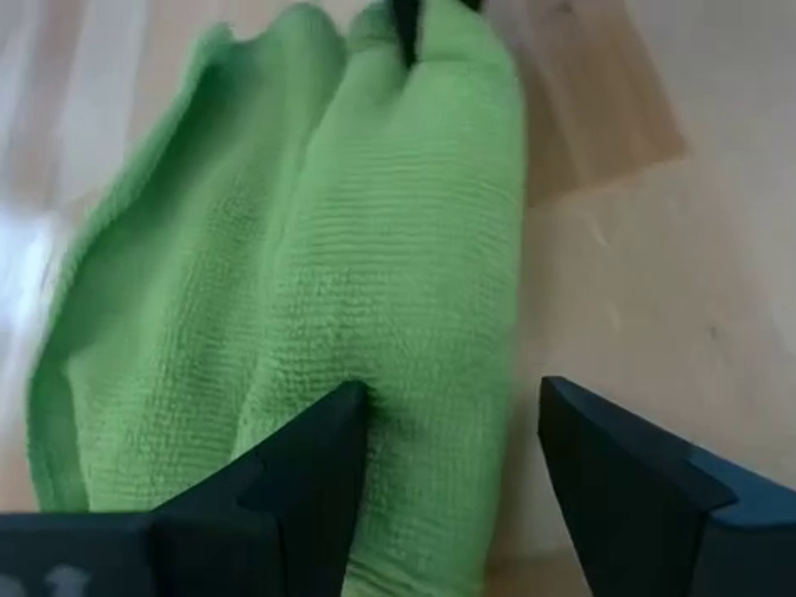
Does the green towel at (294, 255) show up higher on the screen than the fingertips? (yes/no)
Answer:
yes
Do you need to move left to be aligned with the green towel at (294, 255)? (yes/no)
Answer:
yes
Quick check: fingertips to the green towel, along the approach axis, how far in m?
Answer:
0.015 meters
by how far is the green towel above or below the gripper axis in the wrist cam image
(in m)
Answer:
up: 0.027 meters
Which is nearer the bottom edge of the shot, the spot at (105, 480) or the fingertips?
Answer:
the spot at (105, 480)
